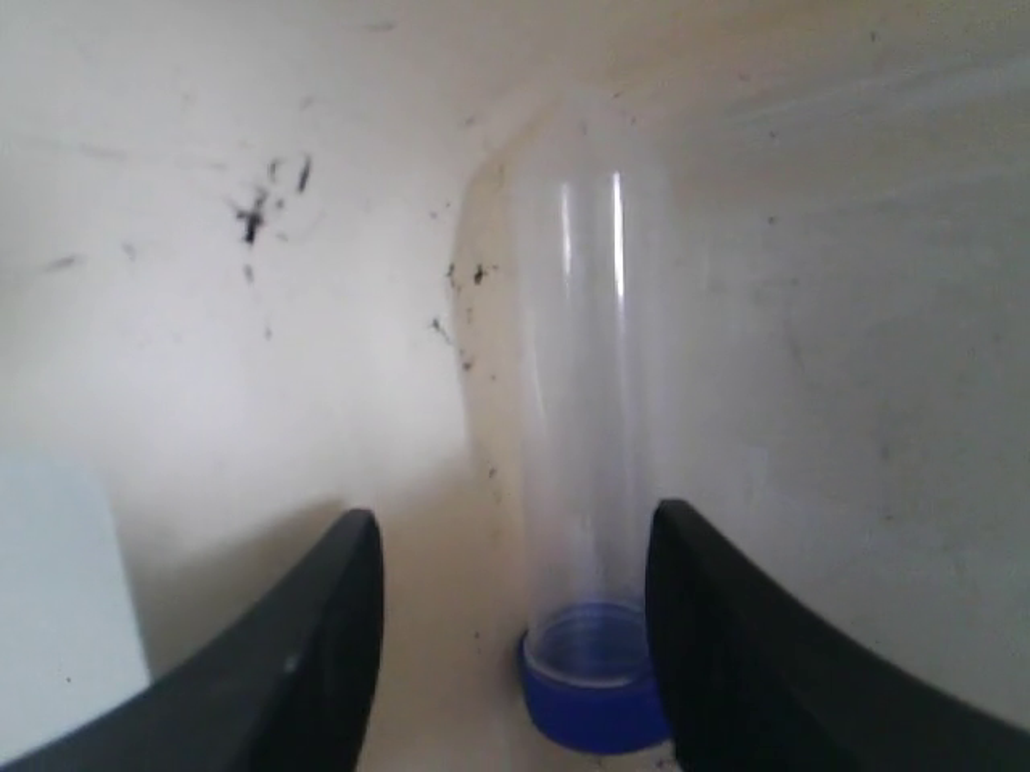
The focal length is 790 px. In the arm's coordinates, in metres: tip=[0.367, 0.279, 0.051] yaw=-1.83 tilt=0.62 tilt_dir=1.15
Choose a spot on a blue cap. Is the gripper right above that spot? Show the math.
Blue cap: pixel (599, 714)
Spot straight below the gripper: (619, 481)
Offset right in the image ≈ 0.008 m (measured in the arm's xy plane; from this camera angle, the point appears left of the landing spot)
Offset up in the image ≈ -0.036 m
Image right, in the arm's axes = (cos(yaw), sin(yaw)) = (cos(-1.83), sin(-1.83)) = (-0.256, -0.967)
Image up, in the arm's axes = (-sin(yaw), cos(yaw)) = (0.967, -0.256)
Move = offset right × image right + offset up × image up = 0.008 × (-0.256, -0.967) + (-0.036) × (0.967, -0.256) = (-0.037, 0.001) m
Goal = tip + move = (0.367, 0.279) + (-0.037, 0.001) = (0.330, 0.280) m
Length of the move = √((-0.037)² + 0.001²) = 0.037 m
Lined up (within 0.02 m)? 0.037 ≥ 0.02, so no
